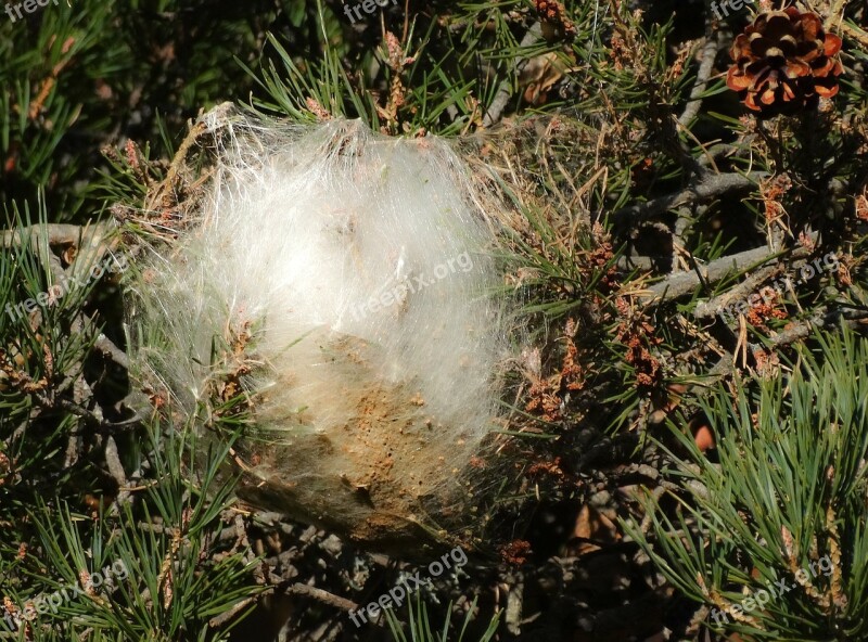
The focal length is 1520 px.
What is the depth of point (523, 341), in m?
0.642
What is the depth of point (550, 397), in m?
0.620
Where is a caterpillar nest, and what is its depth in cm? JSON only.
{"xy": [333, 321], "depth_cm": 61.8}
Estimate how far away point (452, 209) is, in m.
0.657
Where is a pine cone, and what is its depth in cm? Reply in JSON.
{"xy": [784, 62], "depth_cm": 56.4}
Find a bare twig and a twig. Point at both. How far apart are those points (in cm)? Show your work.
Bare twig: at (689, 195), depth ≈ 67.0 cm
Twig: at (711, 272), depth ≈ 65.8 cm
Difference across the image ≈ 3.5 cm
Depth difference = 67.0 − 65.8 = 1.2 cm
Distance = √(difference across the image² + depth difference²) = √(3.5² + 1.2²) = 3.7 cm
